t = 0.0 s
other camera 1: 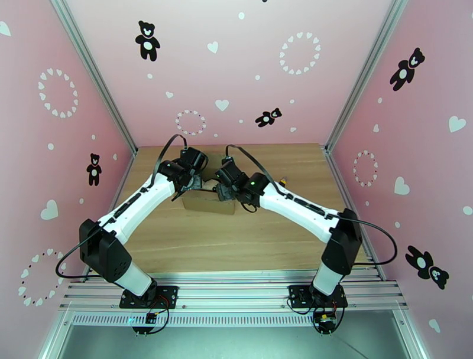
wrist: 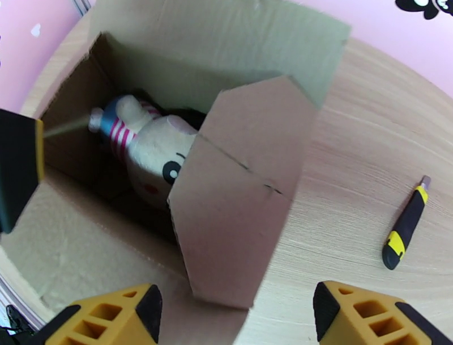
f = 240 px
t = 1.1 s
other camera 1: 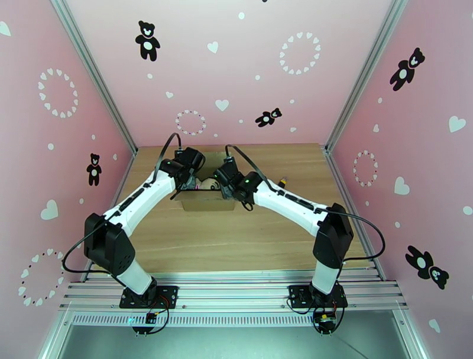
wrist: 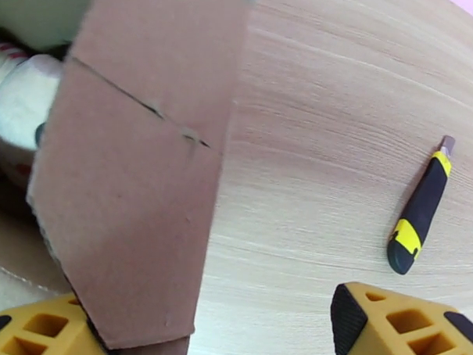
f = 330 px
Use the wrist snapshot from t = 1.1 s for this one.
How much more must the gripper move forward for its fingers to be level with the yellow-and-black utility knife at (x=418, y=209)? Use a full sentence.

The fingertips would draw level with the yellow-and-black utility knife at (x=418, y=209) after a forward move of 16.1 centimeters.

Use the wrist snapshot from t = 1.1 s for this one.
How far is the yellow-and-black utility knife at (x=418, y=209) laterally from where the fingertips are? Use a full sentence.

Centering the tool tip on the yellow-and-black utility knife at (x=418, y=209) calls for a sideways translation of 19.8 centimeters to the right.

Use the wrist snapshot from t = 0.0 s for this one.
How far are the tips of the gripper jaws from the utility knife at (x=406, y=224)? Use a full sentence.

Measured from the fingertips, the utility knife at (x=406, y=224) is 31.2 centimeters away.

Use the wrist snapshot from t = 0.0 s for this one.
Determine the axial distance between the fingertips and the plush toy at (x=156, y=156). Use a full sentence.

For the fingertips to be even with the plush toy at (x=156, y=156), the arm must advance 12.5 centimeters.

